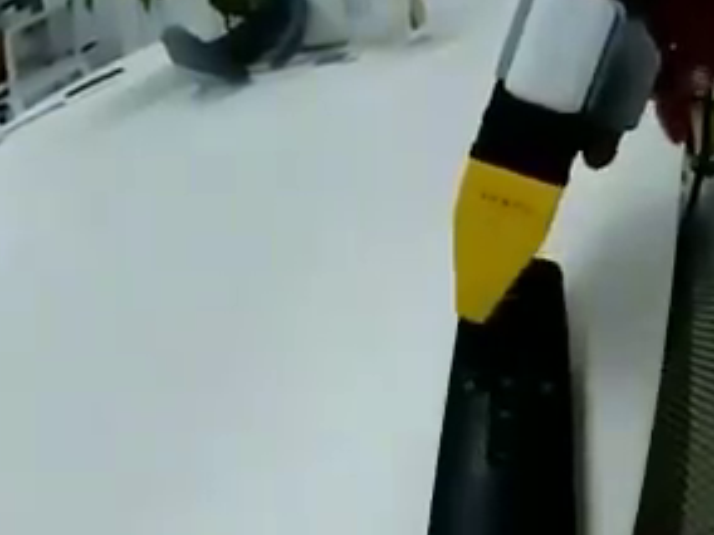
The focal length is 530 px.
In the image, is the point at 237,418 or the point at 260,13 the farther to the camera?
the point at 260,13

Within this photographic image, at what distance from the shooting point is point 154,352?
0.217 metres

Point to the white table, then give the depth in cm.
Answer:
(126, 398), 19.8 cm

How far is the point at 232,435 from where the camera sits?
6.79 inches

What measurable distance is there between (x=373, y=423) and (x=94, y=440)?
11.4cm

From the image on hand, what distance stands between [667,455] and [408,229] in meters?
0.154

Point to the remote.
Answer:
[504, 498]

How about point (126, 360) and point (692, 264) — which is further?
point (126, 360)

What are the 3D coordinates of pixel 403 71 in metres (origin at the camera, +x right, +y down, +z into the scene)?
(0.036, -0.186, 0.481)

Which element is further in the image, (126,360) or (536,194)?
(126,360)

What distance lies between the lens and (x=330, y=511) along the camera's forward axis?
14.2 cm

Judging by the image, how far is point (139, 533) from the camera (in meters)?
0.147

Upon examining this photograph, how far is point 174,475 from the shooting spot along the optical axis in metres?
0.163

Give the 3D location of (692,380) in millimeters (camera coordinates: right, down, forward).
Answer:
(117, 40, 158)

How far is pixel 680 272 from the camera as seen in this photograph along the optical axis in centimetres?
20.2

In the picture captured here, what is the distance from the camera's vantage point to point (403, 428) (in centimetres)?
15.9

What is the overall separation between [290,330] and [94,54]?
9.326ft

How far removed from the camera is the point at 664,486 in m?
0.132

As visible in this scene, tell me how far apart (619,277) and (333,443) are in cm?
12.5
